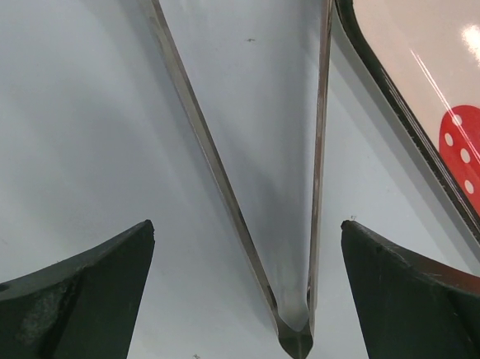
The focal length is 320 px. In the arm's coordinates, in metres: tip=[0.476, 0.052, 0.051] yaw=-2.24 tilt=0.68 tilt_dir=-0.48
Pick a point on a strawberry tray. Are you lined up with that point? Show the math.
Strawberry tray: at (430, 46)
Spot straight below the gripper: (256, 209)
Offset right in the image ≈ 0.083 m
Offset up in the image ≈ 0.084 m
Image right, in the arm's axes = (cos(yaw), sin(yaw)) = (cos(-2.24), sin(-2.24)) = (-0.620, -0.784)
Image up, in the arm's axes = (-sin(yaw), cos(yaw)) = (0.784, -0.620)
Move = offset right · image right + offset up · image up = 0.083 · (-0.620, -0.784) + 0.084 · (0.784, -0.620) = (0.014, -0.117) m
Goal = tip + move = (0.476, 0.052) + (0.014, -0.117) = (0.490, -0.065) m
Distance to move = √(0.014² + (-0.117)²) = 0.118 m
Lined up (within 0.02 m)? 0.118 ≥ 0.02, so no
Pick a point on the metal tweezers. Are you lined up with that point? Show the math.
Metal tweezers: at (298, 342)
Spot straight below the gripper: (256, 209)
Offset right in the image ≈ 0.026 m
Offset up in the image ≈ -0.088 m
Image right, in the arm's axes = (cos(yaw), sin(yaw)) = (cos(-2.24), sin(-2.24)) = (-0.620, -0.784)
Image up, in the arm's axes = (-sin(yaw), cos(yaw)) = (0.784, -0.620)
Move = offset right · image right + offset up · image up = 0.026 · (-0.620, -0.784) + (-0.088) · (0.784, -0.620) = (-0.085, 0.034) m
Goal = tip + move = (0.476, 0.052) + (-0.085, 0.034) = (0.391, 0.086) m
Distance to move = √((-0.085)² + 0.034²) = 0.092 m
Lined up (within 0.02 m)? 0.092 ≥ 0.02, so no
